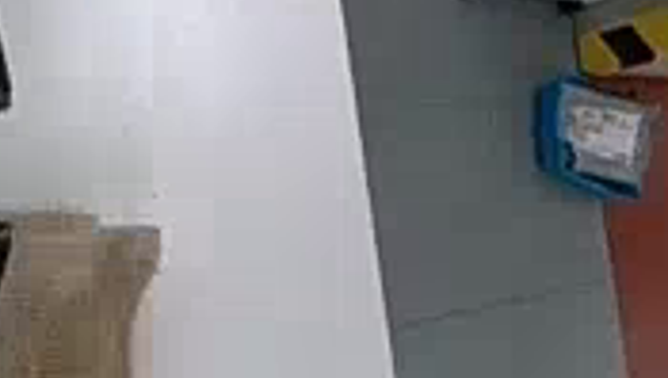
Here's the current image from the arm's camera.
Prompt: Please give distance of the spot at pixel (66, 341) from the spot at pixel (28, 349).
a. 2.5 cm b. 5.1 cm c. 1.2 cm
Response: c

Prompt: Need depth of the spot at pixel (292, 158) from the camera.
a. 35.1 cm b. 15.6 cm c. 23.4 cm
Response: a

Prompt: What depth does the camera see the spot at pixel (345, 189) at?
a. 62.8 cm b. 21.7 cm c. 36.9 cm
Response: c

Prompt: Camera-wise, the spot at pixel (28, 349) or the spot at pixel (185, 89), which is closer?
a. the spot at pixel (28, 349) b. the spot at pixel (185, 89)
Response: a

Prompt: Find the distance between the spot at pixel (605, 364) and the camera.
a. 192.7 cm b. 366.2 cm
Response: a

